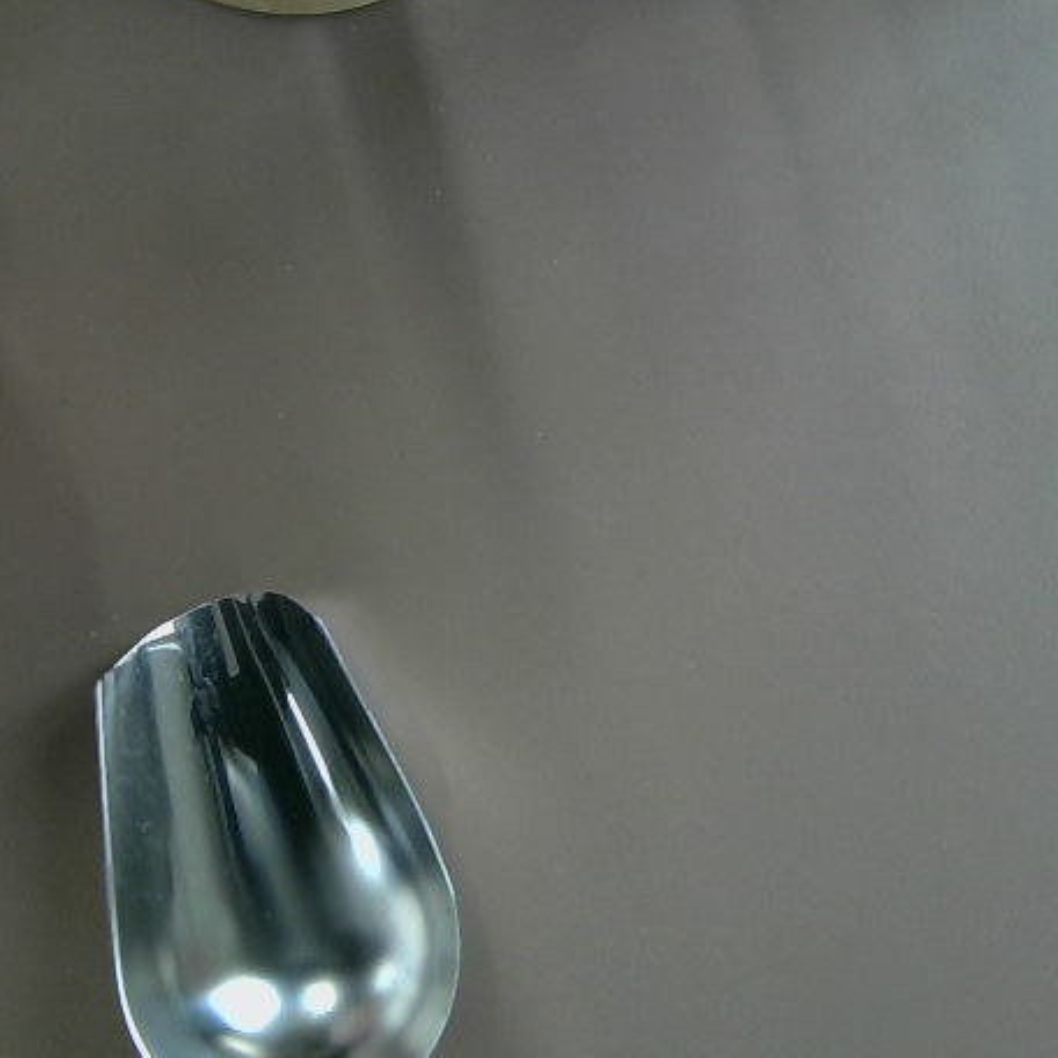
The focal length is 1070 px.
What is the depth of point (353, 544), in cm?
33.4
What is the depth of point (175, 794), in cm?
31.4
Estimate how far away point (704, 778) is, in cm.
33.7
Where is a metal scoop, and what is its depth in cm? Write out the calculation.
Position in the image: (284, 901)
Opposite edges: (104, 840), (424, 820)
Size in the image = sqrt((424 - 104)**2 + (840 - 820)**2) = 321 px
True size ~ 9.3 cm
Depth = focal length * true size / size in the image = 1070 * 9.3 / 321 = 31.0 cm
